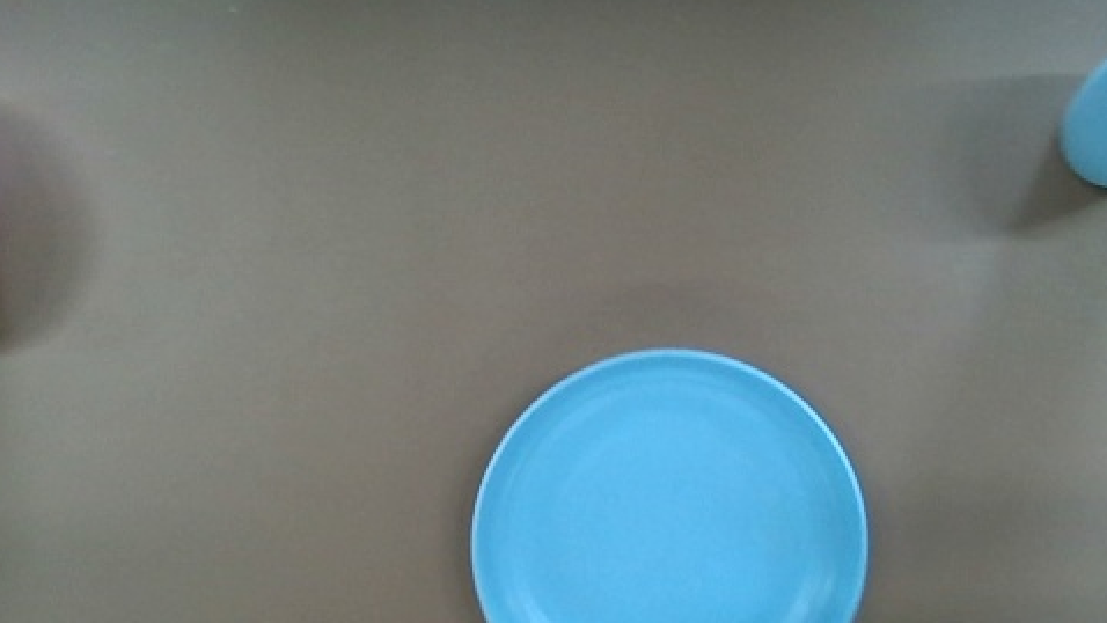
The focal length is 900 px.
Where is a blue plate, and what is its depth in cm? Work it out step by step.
Position in the image: (668, 543)
Edge pixels: (473, 544), (867, 544)
Size in pixels = 867 - 473 = 394 px
True size ≈ 20.2 cm
Depth = focal length × true size / size in pixels = 900 × 20.2 / 394 = 46.1 cm
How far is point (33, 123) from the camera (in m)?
0.47
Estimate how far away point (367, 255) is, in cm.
46.8
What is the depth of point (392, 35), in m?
0.46
